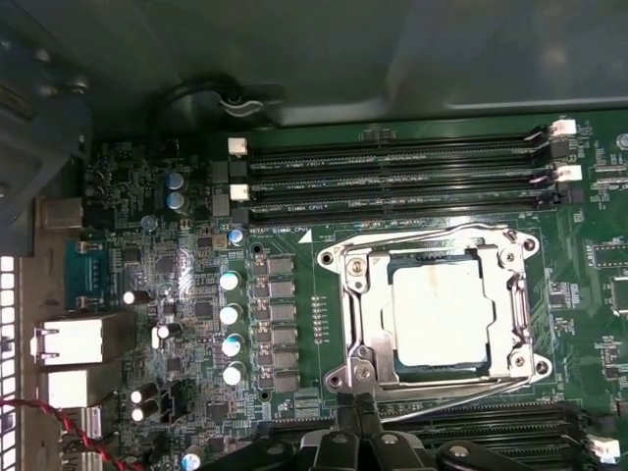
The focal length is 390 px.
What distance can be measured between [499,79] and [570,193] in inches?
2.24

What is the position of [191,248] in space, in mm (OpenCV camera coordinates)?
(-56, 4, 178)

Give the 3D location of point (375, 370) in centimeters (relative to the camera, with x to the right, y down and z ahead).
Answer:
(2.7, 5.7, 17.0)

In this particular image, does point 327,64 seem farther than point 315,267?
No

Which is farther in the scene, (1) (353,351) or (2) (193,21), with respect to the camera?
(1) (353,351)

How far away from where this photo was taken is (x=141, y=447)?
0.157 metres

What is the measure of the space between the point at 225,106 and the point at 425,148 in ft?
0.300

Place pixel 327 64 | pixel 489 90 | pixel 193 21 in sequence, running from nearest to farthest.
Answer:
1. pixel 193 21
2. pixel 327 64
3. pixel 489 90

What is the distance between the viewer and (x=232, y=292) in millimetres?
176

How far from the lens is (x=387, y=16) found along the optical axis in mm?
112

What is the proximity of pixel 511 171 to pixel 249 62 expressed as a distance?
0.126 m

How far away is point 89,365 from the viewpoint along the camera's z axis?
5.91 inches

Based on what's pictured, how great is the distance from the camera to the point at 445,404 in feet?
0.561

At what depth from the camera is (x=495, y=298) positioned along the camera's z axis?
0.170m

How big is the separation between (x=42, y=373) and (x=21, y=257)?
4.5 cm

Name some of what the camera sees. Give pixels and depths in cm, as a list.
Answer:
- cpu cover (369, 314): 17.0 cm
- lever end curls (362, 352): 17.2 cm

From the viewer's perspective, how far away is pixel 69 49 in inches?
4.50

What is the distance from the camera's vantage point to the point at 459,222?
0.581ft
